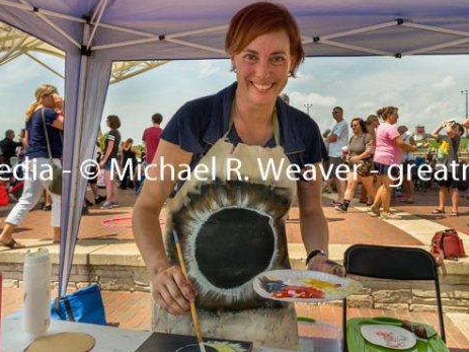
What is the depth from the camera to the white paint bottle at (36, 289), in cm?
138.5
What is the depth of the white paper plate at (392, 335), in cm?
162.6
